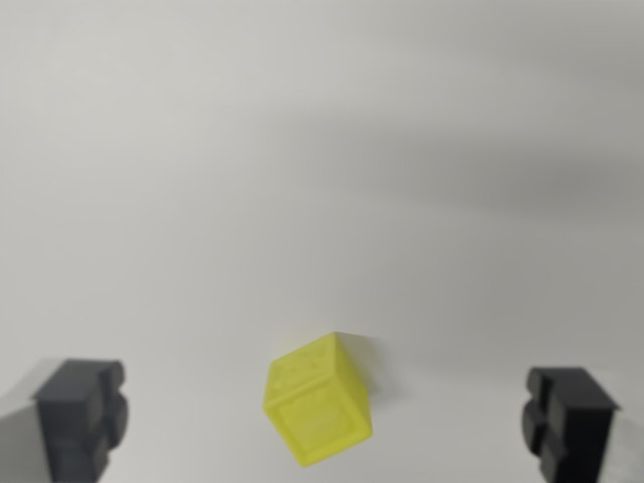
Q1. Where along the depth axis is the point at 383,184, counting from the camera (millimetres)?
A1. 339

Q2. The point at 97,54 closer than 200 millimetres to the lens? Answer yes or no.
A2. no

Q3. What's the depth to the point at 387,281 (millimetres)?
A3. 360

Q4. What's the depth of the point at 198,120 in this frame (millimetres)?
A4. 325

Q5. Distance of the point at 601,18 from the lens (millimetres)?
A5. 311

